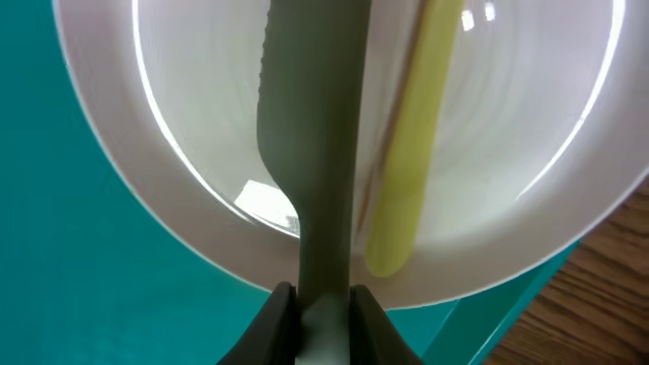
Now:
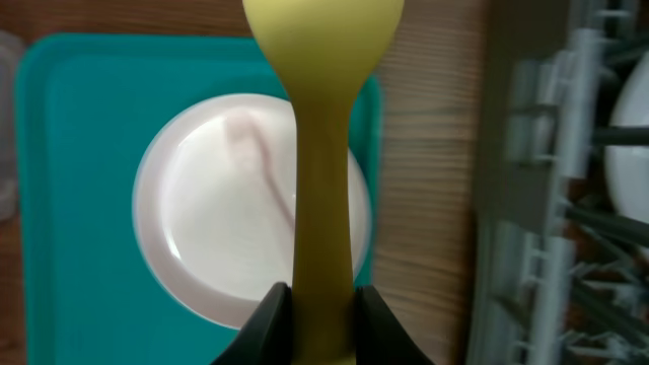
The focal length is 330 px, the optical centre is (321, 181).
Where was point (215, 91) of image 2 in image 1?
out of view
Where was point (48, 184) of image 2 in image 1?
out of view
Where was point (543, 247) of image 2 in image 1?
out of view
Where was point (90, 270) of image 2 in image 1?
out of view
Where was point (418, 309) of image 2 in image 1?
[582, 333]
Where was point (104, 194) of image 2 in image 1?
out of view
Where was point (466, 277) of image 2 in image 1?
out of view
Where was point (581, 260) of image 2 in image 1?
out of view
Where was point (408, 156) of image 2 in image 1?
out of view
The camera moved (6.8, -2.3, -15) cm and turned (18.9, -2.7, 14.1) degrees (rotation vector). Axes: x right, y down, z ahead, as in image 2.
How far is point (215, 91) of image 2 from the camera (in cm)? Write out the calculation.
Match in image 1: out of view, so can't triangulate
Depth by eye ≈ 26.7 cm
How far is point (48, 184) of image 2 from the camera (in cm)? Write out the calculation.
Match in image 1: out of view, so can't triangulate
Depth by eye ≈ 29.3 cm
